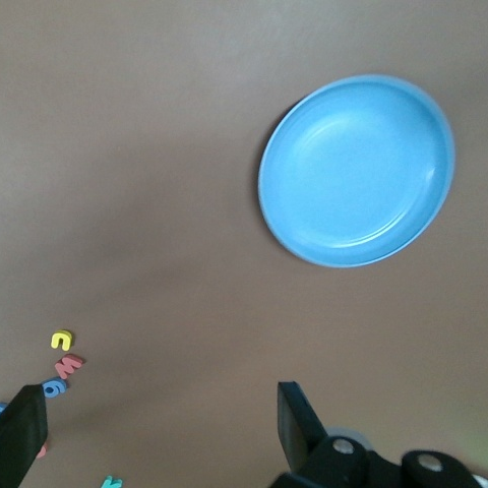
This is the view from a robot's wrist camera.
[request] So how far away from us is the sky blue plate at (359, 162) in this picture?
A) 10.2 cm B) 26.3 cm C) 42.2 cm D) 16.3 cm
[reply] C
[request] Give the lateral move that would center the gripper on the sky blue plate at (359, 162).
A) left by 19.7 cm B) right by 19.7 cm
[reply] B
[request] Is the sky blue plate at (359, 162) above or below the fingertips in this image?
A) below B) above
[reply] B
